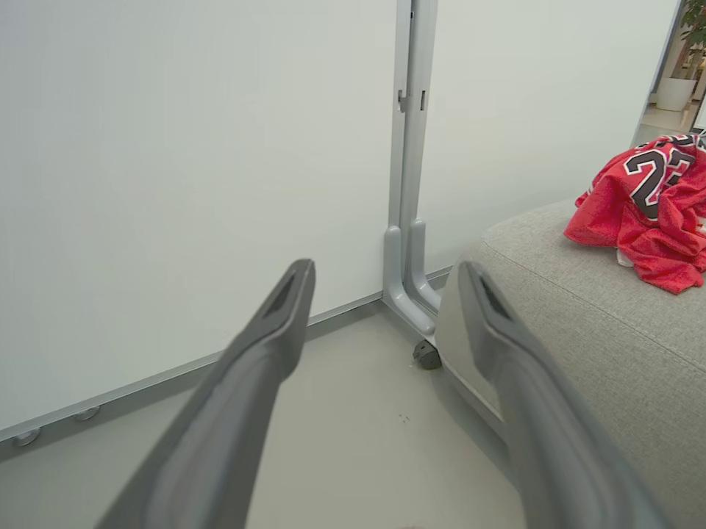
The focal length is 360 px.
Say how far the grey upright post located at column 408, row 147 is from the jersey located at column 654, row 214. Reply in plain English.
Somewhere around 42.0 centimeters.
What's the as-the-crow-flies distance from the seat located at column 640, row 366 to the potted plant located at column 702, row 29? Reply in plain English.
Roughly 518.3 centimeters in a straight line.
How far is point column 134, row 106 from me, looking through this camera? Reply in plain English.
The depth is 43.6 centimeters.
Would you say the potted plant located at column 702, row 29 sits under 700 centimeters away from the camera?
Yes.
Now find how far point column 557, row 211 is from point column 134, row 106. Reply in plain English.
That's roughly 59.2 centimeters.
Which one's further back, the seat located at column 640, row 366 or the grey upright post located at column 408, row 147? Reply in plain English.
I think the grey upright post.
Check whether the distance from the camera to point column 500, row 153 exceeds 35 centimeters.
Yes.
